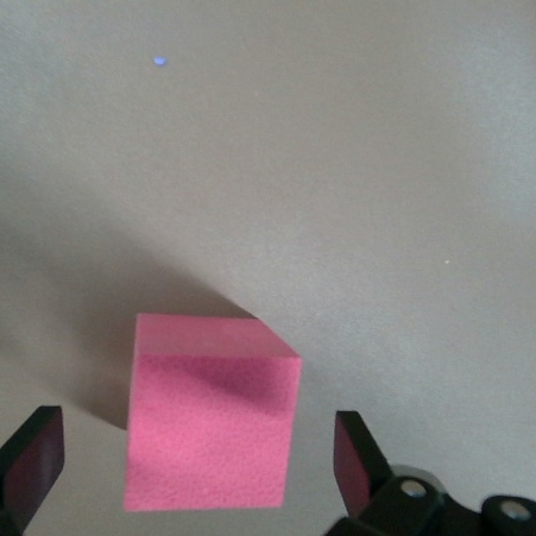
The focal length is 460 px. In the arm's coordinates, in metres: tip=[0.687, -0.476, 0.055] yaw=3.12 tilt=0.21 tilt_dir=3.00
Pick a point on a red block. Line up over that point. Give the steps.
Red block: at (209, 428)
Going straight down, the gripper lands at: (199, 433)
Offset right in the picture ≈ 0.003 m
Offset up in the picture ≈ 0.004 m
Picture right, in the arm's axes = (cos(yaw), sin(yaw)) = (cos(3.12), sin(3.12)) = (-1.000, 0.022)
Picture up, in the arm's axes = (-sin(yaw), cos(yaw)) = (-0.022, -1.000)
Move = offset right × picture right + offset up × picture up = 0.003 × (-1.000, 0.022) + 0.004 × (-0.022, -1.000) = (-0.003, -0.004) m
Target = tip + move = (0.687, -0.476) + (-0.003, -0.004) = (0.684, -0.480) m
Distance to move = √((-0.003)² + (-0.004)²) = 0.005 m
Lined up before the move (within 0.02 m)? 0.005 < 0.02, so yes
